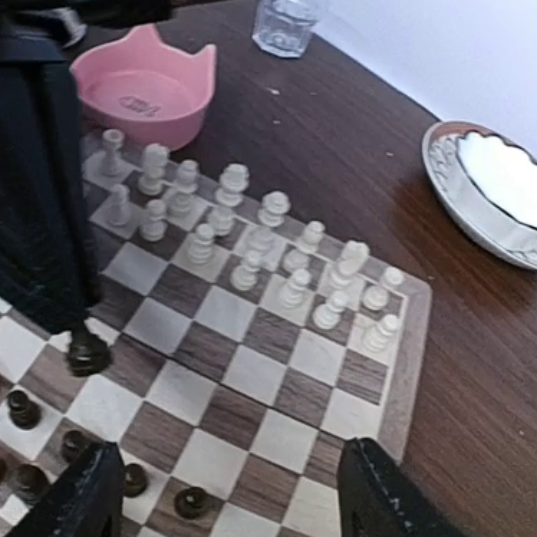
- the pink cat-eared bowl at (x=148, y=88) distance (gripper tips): 15.8 in
